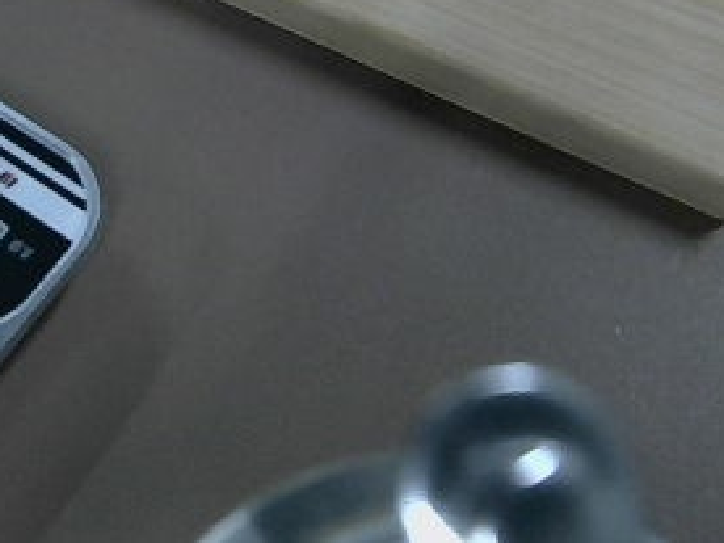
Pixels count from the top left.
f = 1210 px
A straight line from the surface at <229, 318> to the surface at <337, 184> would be 0.042 m long.
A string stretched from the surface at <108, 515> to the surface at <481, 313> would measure 0.093 m.
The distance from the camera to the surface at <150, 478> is 0.266 m.
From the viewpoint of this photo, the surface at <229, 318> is 0.280 m away.
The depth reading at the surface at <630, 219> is 0.290 m.
